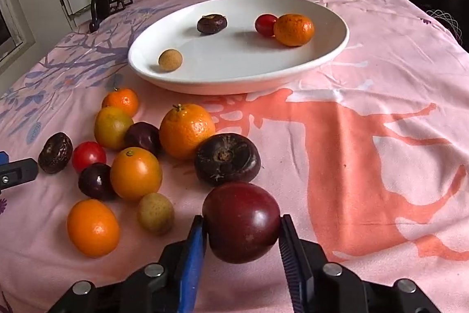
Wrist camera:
the depth move for the white plate at pixel <230, 61> to reach the red cherry tomato at pixel <89, 152>, relative to the camera, is closer
To be in the horizontal centre of the wrist-camera image, the red cherry tomato at pixel <89, 152> would need to be nudged to the right.
The dark fruit at pixel <242, 215> lies, in relation to the red cherry tomato at pixel <89, 152>, on the right side of it in the image.
